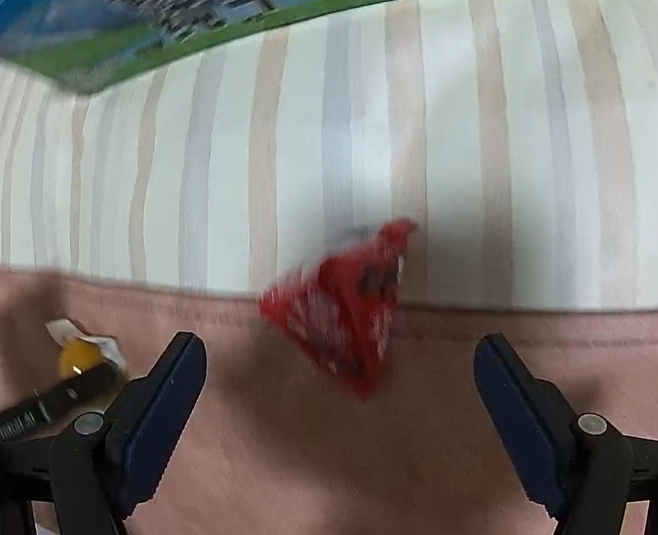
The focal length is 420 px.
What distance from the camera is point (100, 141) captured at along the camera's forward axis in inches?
9.35

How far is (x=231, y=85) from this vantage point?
0.199 meters

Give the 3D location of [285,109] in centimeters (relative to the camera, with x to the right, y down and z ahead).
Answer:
(-2.1, -7.5, 18.8)

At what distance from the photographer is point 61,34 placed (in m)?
0.165

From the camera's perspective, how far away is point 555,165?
14.1cm

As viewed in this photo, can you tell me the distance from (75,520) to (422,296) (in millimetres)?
145

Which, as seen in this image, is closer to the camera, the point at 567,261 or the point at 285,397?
the point at 567,261

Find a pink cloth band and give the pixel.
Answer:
(409, 477)

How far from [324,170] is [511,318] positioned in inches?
4.01

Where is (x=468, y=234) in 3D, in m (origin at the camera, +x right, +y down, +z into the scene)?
(0.055, -0.012, 0.158)

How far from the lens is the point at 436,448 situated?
165 millimetres

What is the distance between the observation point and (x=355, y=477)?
18.0 cm

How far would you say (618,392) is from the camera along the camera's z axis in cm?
13.3

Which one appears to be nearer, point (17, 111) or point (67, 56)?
point (67, 56)

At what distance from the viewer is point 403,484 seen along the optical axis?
172mm

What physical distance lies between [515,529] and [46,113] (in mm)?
407

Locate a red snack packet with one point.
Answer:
(341, 309)

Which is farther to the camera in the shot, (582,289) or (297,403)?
(297,403)

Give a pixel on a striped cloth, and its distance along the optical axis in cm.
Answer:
[476, 140], 15.5 cm

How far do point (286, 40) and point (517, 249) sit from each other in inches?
5.84
